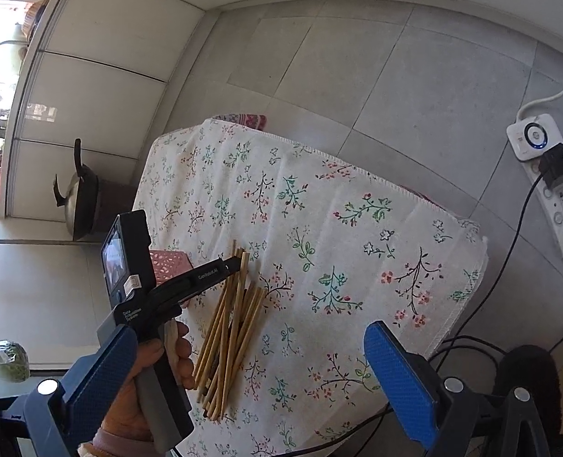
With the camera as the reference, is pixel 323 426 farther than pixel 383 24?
No

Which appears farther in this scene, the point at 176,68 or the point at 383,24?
the point at 176,68

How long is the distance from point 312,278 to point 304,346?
6.8 centimetres

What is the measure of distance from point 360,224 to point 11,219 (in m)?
1.50

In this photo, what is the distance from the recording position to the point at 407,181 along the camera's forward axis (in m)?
0.47

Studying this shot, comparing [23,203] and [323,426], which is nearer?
[323,426]

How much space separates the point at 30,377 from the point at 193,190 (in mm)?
627

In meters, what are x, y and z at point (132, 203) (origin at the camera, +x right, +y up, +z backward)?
(-0.633, 0.117, -1.091)

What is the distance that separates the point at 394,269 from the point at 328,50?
638 mm

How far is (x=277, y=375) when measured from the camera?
0.916 feet

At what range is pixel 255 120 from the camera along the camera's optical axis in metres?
0.53

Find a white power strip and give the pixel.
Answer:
[550,184]

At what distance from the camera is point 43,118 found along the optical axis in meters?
0.82

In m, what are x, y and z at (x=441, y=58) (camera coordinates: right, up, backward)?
(0.325, 0.338, -0.419)

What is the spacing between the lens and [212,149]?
42.5 centimetres

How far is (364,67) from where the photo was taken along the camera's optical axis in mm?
545

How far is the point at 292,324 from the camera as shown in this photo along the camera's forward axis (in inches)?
10.95

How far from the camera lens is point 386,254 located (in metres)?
0.22
